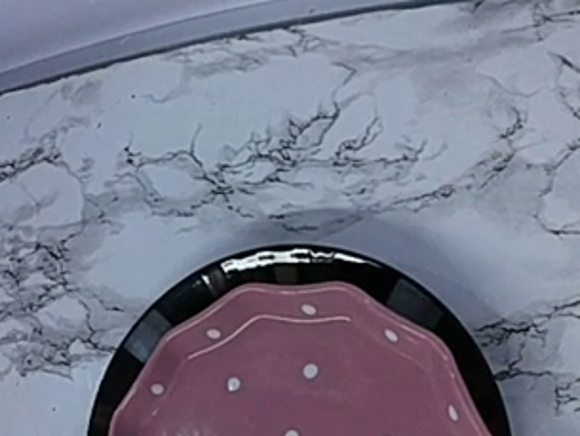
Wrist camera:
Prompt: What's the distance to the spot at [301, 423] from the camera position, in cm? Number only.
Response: 29.0

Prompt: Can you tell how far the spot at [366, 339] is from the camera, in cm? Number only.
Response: 29.1

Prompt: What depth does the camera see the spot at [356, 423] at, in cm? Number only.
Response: 27.9

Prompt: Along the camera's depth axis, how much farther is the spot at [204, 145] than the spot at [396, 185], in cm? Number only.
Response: 5.8

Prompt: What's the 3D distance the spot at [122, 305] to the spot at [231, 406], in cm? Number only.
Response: 11.2

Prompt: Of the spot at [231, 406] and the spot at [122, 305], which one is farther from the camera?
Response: spot at [122, 305]

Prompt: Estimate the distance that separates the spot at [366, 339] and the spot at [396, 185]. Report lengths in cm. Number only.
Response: 9.0

